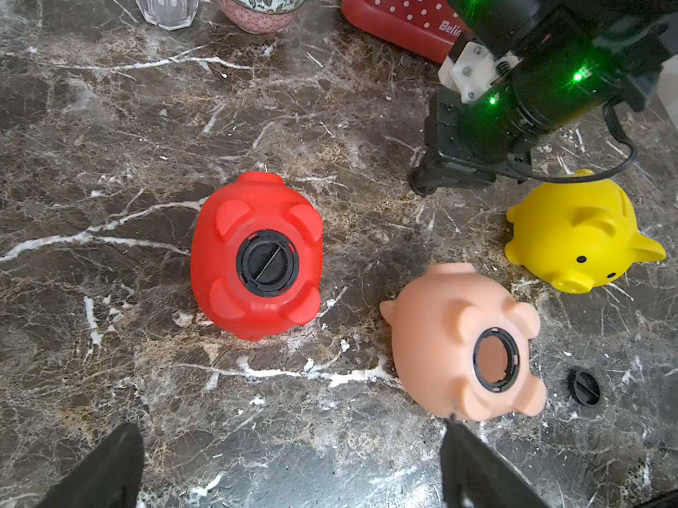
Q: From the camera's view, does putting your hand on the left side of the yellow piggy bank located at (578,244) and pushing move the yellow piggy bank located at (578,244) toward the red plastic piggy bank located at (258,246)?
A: no
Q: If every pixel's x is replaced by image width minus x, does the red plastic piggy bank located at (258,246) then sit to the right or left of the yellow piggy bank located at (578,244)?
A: right
